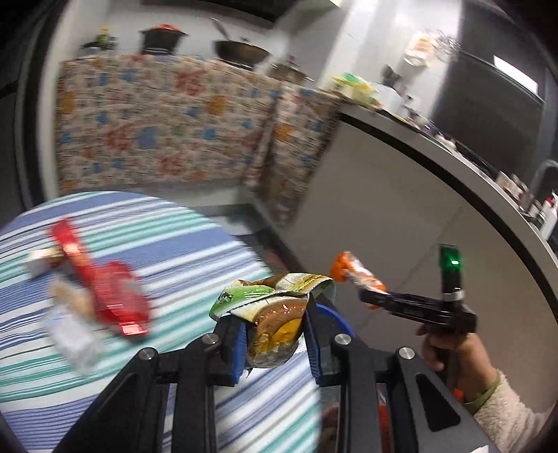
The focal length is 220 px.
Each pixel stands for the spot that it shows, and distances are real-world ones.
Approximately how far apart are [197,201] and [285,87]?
0.693 metres

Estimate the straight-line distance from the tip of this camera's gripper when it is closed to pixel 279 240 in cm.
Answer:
101.5

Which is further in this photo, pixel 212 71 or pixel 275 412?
pixel 212 71

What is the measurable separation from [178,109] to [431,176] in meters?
0.884

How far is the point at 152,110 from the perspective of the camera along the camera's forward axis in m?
0.573

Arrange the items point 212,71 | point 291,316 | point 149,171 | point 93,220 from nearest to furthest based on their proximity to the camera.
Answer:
point 291,316 < point 93,220 < point 212,71 < point 149,171

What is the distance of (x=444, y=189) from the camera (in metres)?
0.460

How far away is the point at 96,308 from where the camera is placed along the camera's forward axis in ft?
0.568

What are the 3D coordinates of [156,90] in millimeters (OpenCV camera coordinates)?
(-412, -538, 528)

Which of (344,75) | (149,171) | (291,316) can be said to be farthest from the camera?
(344,75)

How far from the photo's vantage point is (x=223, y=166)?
3.073 ft

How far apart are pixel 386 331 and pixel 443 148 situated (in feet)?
2.141

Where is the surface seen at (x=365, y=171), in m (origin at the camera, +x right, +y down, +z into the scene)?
(0.314, -0.248, 0.666)

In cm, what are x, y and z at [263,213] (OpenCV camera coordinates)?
(-5.5, -15.7, 113.3)

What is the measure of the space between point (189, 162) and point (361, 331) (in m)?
1.005

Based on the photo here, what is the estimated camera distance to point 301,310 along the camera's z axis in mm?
103

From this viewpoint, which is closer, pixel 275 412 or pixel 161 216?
pixel 275 412

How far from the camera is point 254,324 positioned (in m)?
0.094

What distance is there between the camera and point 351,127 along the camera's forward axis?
664 mm

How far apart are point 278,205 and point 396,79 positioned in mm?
1016

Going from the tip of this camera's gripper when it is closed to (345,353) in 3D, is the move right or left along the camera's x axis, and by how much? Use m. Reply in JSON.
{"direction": "right", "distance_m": 0.026}

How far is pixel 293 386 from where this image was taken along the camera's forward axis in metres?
0.212

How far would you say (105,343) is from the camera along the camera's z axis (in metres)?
0.168

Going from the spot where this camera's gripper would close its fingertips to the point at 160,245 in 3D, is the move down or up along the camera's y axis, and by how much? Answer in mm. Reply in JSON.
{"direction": "up", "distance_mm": 32}

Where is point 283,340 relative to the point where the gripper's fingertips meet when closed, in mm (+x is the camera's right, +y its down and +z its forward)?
(5, 13, -32)

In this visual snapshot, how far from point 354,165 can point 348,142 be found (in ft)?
0.298

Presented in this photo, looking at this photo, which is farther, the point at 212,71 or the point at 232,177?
the point at 232,177
